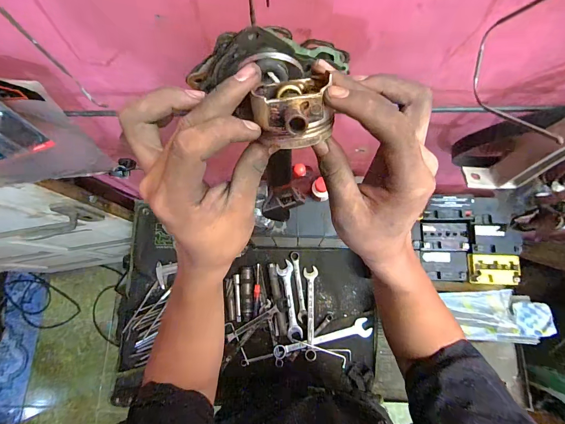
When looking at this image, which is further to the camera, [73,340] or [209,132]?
[73,340]

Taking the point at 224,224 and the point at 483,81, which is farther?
the point at 483,81

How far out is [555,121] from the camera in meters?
0.329

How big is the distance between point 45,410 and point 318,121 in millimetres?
1885

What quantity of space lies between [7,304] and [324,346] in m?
1.635

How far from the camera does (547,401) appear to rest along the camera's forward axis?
119.6cm

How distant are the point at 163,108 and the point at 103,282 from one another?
1550mm

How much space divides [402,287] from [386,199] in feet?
0.402

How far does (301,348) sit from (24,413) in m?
1.538

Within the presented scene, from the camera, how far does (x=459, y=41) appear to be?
1.027ft

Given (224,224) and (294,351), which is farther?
(294,351)

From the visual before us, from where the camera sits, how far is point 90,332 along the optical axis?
148.2 cm

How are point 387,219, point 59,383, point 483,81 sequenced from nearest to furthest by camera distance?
point 387,219, point 483,81, point 59,383

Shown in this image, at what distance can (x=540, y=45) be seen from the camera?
0.317 meters

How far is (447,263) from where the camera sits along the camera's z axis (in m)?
0.716

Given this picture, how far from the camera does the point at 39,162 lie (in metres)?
0.506

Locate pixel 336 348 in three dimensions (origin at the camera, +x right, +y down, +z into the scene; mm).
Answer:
(135, 340, 759)

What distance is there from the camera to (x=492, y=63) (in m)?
0.346

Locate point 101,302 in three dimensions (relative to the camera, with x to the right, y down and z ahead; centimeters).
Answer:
(-88.7, 44.5, 149.5)

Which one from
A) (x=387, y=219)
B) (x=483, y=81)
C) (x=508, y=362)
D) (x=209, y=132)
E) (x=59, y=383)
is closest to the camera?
(x=209, y=132)

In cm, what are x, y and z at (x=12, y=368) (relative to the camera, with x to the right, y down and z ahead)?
(-128.1, 74.0, 144.8)

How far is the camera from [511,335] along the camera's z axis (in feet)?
2.240

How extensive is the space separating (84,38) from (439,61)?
0.385 metres
